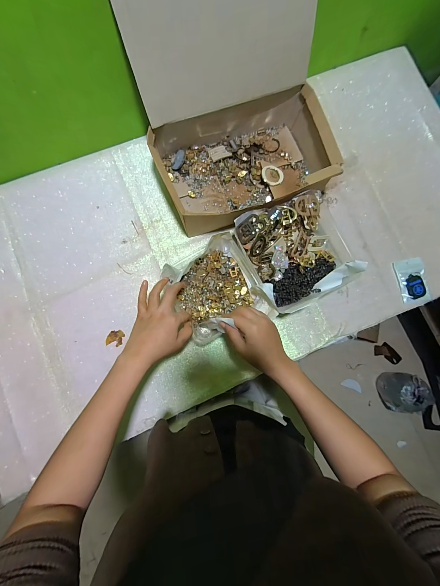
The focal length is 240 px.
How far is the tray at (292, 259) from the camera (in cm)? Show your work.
Endpoints: (254, 209), (306, 306)
Physical size: about 22.4 cm
Size in the image = sqrt((306 - 254)^2 + (306 - 209)^2) = 110 px
Depth = focal length * physical size / size in the image = 240 * 22.4 / 110 = 48.9 cm
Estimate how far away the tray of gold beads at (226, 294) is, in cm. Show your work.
Endpoints: (224, 231), (271, 319)
Physical size: about 19.4 cm
Size in the image = sqrt((271 - 224)^2 + (319 - 231)^2) = 100 px
Depth = focal length * physical size / size in the image = 240 * 19.4 / 100 = 46.6 cm
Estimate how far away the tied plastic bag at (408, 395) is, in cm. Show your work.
Endpoints: (377, 392), (432, 392)
Physical size: about 25.5 cm
Size in the image = 432 - 377 = 55 px
Depth = focal length * physical size / size in the image = 240 * 25.5 / 55 = 111.3 cm
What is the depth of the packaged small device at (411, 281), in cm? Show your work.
Endpoints: (405, 259), (415, 302)
Physical size: about 9.9 cm
Size in the image = sqrt((415 - 405)^2 + (302 - 259)^2) = 44 px
Depth = focal length * physical size / size in the image = 240 * 9.9 / 44 = 54.0 cm
